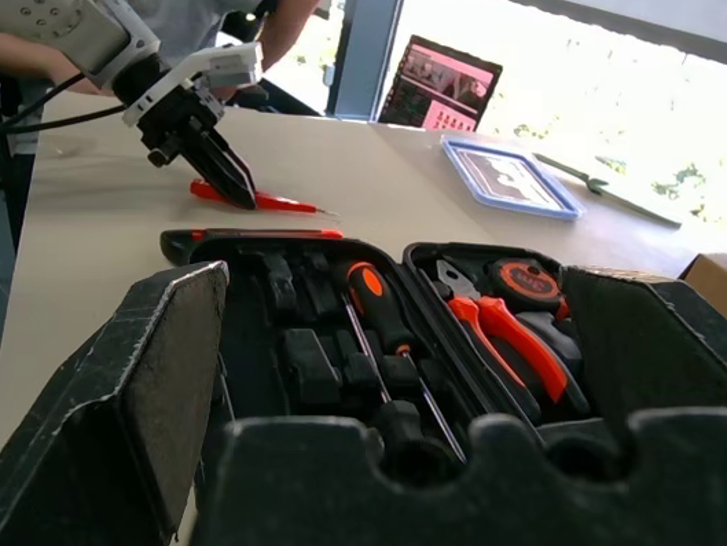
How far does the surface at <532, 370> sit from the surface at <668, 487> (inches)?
Around 11.4in.

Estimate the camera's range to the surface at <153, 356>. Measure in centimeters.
Roughly 6.5cm from the viewpoint.

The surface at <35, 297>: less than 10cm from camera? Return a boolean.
False

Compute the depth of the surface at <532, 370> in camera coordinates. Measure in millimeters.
Around 321mm.

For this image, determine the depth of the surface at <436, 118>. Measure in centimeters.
Around 126.0cm.

